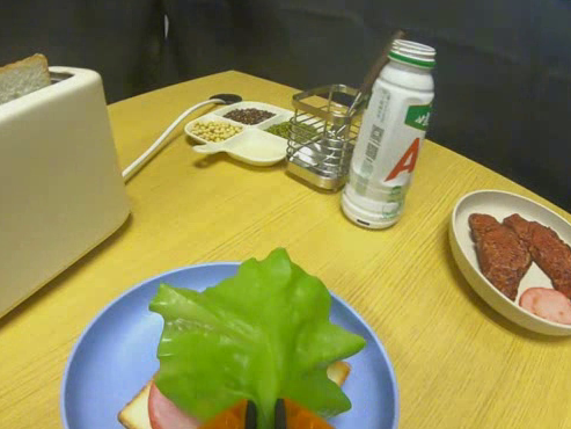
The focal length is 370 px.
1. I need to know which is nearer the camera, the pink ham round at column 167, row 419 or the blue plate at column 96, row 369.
The pink ham round, it seems.
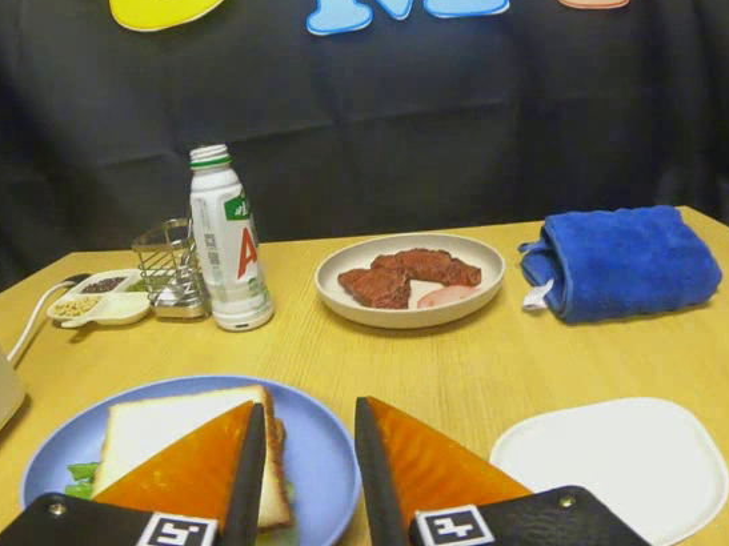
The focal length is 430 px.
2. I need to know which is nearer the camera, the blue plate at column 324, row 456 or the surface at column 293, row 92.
The blue plate at column 324, row 456, it seems.
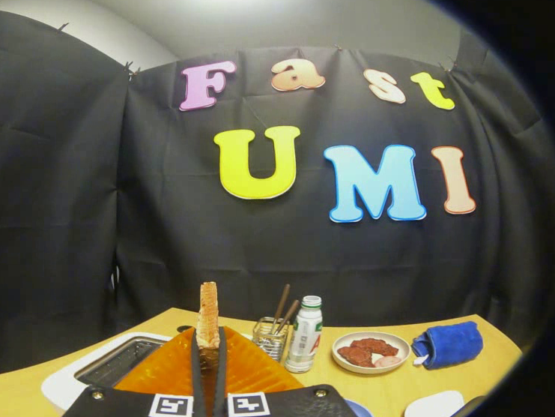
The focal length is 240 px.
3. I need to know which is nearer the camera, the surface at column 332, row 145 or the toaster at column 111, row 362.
The toaster at column 111, row 362, it seems.
